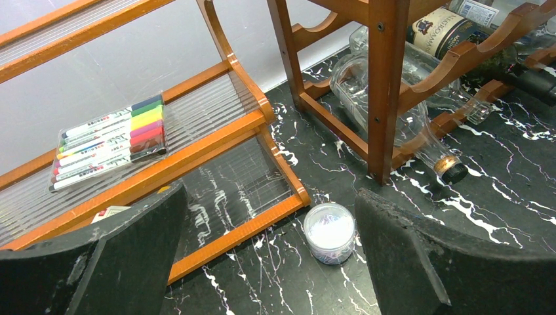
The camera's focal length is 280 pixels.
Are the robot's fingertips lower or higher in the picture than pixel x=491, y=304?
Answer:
Higher
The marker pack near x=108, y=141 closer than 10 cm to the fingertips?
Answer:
No
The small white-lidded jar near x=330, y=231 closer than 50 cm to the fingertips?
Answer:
Yes
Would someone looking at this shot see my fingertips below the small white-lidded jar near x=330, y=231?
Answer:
No
